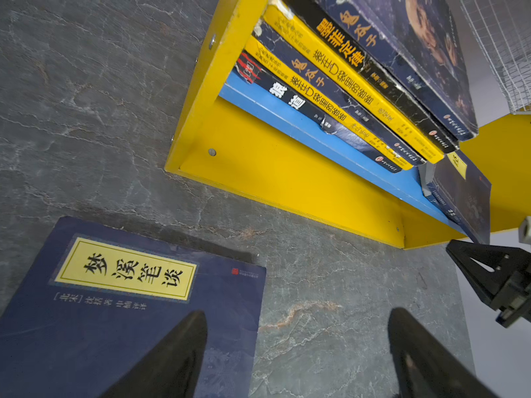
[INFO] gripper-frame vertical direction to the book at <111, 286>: down
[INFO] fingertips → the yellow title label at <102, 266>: 0.170 m
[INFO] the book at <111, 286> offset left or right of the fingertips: left: 0.141 m
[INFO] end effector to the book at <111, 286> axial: 0.067 m
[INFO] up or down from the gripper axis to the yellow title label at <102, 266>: down
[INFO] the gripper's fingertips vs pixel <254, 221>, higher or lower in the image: lower
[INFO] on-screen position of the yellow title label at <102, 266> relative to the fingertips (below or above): above
